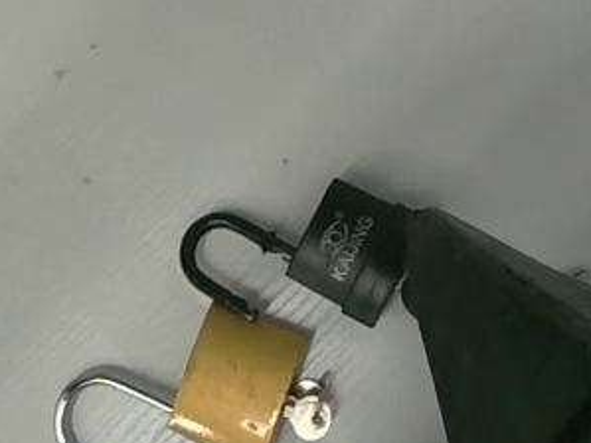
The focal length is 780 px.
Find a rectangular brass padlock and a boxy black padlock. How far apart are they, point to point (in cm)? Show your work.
Rectangular brass padlock: at (246, 364), depth ≈ 36.5 cm
Boxy black padlock: at (350, 252), depth ≈ 35.2 cm
Offset across the image ≈ 7.2 cm
Depth offset = 36.5 − 35.2 = 1.3 cm
Total distance = √(offset across the image² + depth offset²) = √(7.2² + 1.3²) = 7.3 cm
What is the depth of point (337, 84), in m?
0.388
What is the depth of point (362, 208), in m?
0.355
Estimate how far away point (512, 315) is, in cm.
10.2
